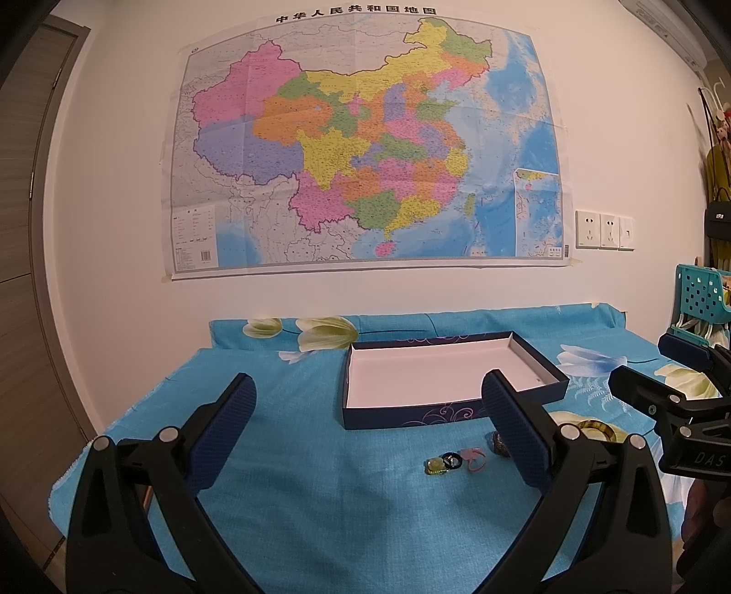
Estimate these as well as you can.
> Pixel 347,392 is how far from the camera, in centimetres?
34.8 cm.
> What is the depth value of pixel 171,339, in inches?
23.4 in.
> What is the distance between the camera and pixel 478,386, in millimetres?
363 mm.
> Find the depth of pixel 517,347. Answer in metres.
0.443 m.
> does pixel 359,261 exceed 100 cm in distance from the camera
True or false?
False.
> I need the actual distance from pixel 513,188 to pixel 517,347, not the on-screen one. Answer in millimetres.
321 mm.
